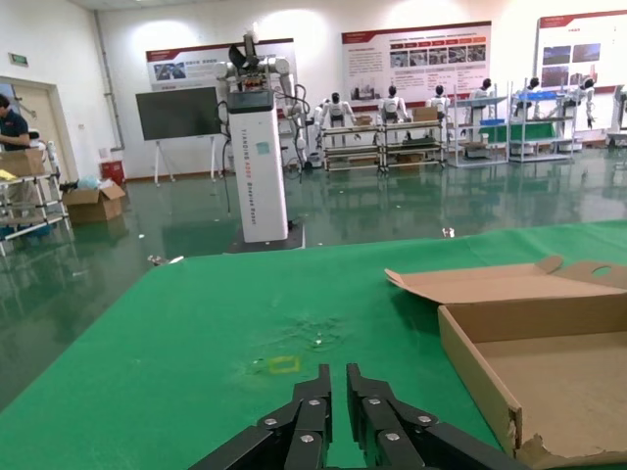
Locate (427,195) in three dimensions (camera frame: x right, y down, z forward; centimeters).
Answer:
(132.3, -42.8, 435.5)

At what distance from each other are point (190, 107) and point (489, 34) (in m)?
4.995

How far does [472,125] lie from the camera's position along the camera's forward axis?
5.857m

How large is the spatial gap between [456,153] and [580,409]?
238.17 inches

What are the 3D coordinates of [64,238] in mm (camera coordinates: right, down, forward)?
(-2631, 57, 4063)

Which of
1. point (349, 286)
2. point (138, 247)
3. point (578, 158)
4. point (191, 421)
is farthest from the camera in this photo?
point (578, 158)

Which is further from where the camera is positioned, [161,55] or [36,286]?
[161,55]

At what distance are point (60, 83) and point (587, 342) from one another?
7.031 metres

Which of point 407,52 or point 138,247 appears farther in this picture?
point 407,52

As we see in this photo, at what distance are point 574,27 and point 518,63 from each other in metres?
0.917

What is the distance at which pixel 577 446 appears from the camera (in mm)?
339

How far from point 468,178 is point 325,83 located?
295.5 cm

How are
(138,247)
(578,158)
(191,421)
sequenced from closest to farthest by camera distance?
(191,421)
(138,247)
(578,158)

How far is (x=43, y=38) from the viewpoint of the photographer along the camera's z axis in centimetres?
543.0

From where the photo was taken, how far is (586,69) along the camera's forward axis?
6.154m

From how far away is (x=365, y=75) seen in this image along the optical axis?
640.0cm

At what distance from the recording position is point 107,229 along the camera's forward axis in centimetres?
428.1

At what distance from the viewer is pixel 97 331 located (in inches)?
24.43

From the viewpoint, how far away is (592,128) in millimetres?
6226

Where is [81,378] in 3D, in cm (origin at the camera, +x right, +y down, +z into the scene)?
(-30.6, 19.4, 50.7)

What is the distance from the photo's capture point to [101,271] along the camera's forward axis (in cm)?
313.5

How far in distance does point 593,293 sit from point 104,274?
3309 millimetres

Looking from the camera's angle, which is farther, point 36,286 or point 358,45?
point 358,45
